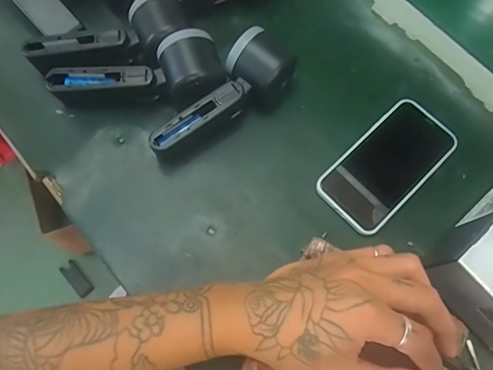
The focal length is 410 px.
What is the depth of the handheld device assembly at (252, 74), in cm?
39.4
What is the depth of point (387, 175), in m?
0.401
